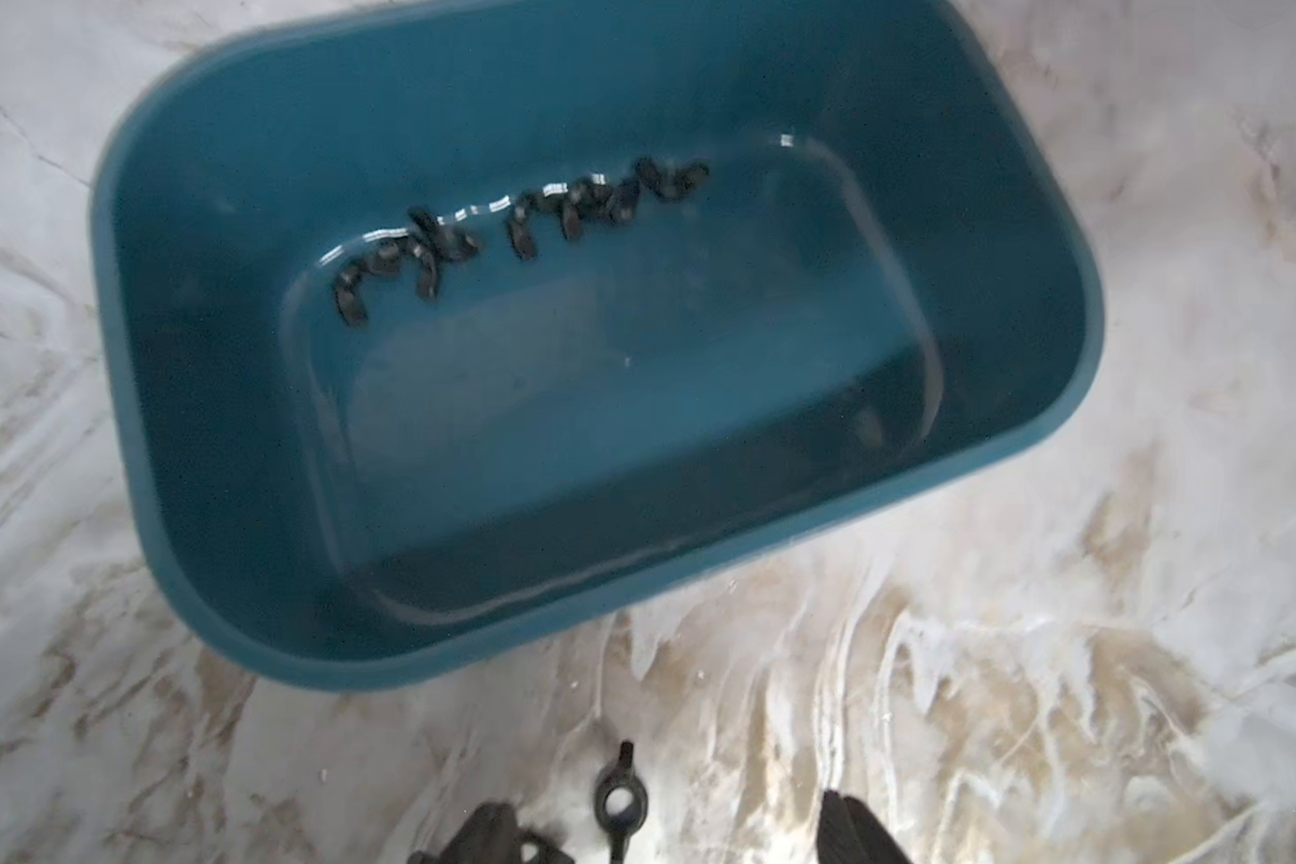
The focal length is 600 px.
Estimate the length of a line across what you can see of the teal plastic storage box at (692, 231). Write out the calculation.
Actual span ≈ 23.7 cm
Edges: (118, 432), (1020, 117)
Apparent span = sqrt((1020 - 118)^2 + (432 - 117)^2) = 955 px
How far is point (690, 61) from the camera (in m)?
0.20
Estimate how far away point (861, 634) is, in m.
0.20
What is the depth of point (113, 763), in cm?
17.0
